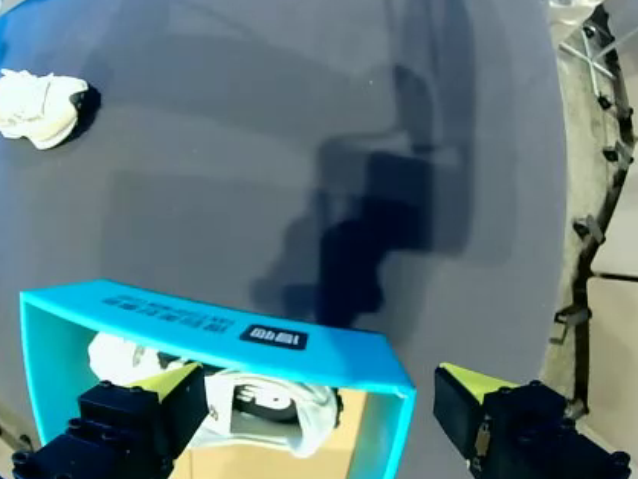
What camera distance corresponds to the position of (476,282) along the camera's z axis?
338 mm

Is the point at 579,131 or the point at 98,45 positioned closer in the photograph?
the point at 98,45

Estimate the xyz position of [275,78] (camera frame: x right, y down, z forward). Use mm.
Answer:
(-53, -194, 353)

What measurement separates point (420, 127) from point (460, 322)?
0.230m

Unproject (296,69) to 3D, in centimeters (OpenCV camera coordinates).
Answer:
(-2.7, -20.6, 35.2)

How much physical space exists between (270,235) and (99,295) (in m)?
0.204

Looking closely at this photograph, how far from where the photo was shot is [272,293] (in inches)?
13.61

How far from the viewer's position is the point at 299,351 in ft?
0.807

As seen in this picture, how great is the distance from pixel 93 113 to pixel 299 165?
12.86 inches

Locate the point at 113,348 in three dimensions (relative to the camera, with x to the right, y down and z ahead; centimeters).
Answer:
(-21.9, 11.5, 28.0)

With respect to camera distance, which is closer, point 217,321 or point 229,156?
point 217,321

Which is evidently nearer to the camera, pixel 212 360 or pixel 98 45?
pixel 212 360

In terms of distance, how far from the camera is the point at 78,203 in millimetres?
359

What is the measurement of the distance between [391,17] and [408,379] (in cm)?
42.4

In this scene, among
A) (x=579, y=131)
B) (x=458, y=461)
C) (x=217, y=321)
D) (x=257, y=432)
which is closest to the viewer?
(x=257, y=432)

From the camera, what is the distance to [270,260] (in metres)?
0.347

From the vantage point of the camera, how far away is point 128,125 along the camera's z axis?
1.178ft

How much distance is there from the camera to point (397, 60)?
1.143 feet

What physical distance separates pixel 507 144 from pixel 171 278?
1.443 feet

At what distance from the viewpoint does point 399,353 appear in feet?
1.108

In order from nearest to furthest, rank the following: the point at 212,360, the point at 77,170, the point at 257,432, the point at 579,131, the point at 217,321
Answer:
the point at 212,360 → the point at 257,432 → the point at 217,321 → the point at 77,170 → the point at 579,131

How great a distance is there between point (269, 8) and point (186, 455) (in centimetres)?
61.9

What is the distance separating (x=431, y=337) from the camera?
338 millimetres
